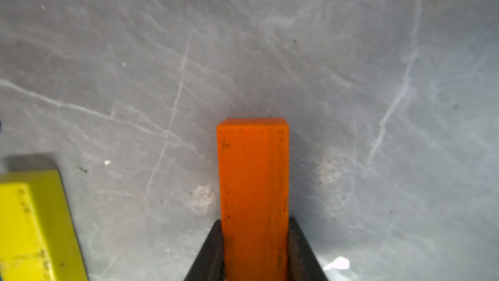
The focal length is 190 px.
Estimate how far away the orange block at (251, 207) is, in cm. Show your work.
True size ≈ 2.8 cm
Endpoints: (221, 207), (288, 207)
Size in pixels = 288 - 221 = 67 px
Depth = focal length · true size / size in pixels = 190 · 2.8 / 67 = 7.9 cm
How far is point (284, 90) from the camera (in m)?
0.09
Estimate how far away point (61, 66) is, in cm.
9.0
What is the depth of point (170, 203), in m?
0.10
